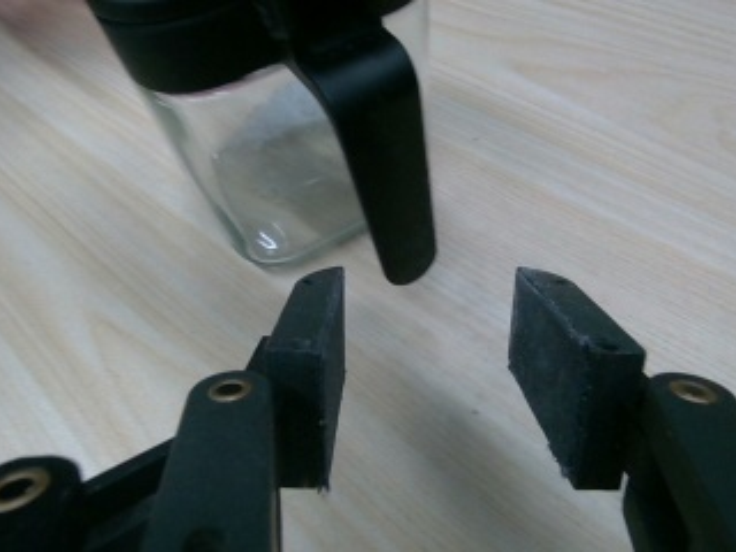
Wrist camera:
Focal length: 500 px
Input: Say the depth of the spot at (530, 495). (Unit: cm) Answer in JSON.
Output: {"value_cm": 11.6}
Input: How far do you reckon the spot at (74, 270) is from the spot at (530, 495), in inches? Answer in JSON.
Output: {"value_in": 6.2}
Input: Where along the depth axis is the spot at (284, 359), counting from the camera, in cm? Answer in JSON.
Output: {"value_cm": 7.1}
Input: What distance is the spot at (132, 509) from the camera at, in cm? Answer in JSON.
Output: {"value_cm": 6.5}
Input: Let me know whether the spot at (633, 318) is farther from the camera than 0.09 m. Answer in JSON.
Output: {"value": true}
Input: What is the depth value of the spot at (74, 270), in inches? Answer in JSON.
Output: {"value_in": 6.7}
